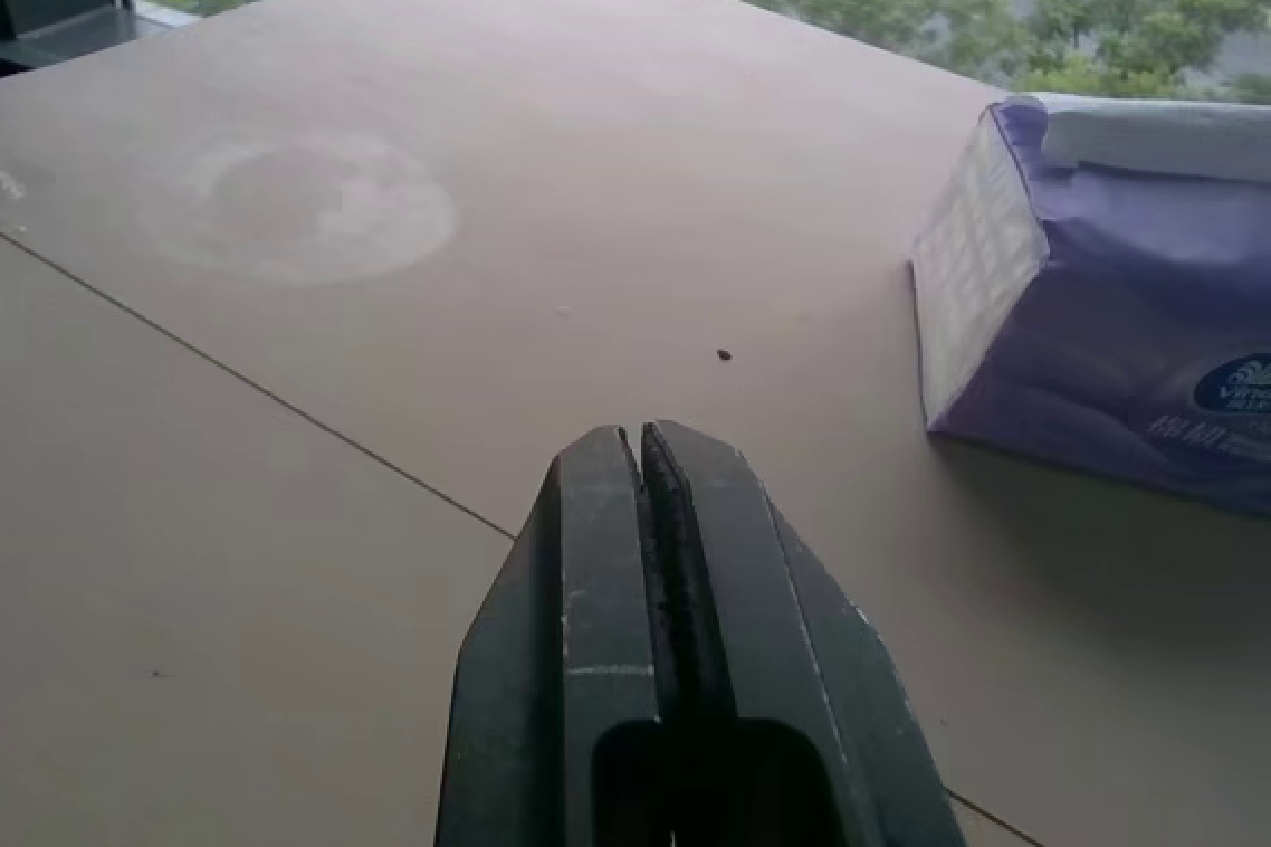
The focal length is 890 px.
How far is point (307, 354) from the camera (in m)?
0.241
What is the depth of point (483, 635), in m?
0.066
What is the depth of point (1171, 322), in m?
0.216
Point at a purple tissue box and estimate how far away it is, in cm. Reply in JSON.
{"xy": [1115, 298], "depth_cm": 21.6}
